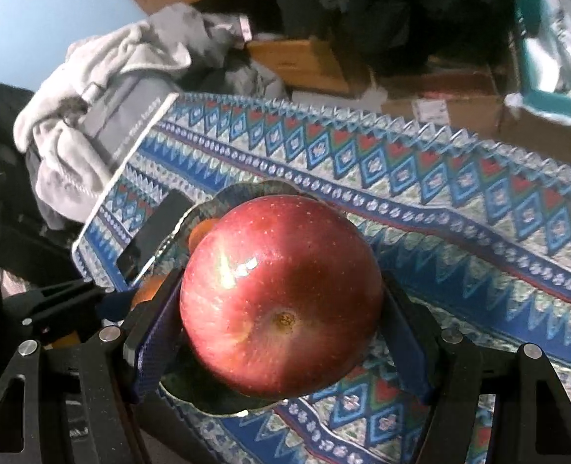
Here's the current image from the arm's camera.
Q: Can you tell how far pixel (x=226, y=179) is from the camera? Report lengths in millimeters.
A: 422
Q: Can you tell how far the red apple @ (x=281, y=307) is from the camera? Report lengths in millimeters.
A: 86
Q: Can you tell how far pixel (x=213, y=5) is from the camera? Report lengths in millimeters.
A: 779
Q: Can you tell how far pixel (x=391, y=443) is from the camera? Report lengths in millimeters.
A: 189
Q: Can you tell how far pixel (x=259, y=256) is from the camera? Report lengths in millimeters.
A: 85
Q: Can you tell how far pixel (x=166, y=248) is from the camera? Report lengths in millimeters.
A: 370
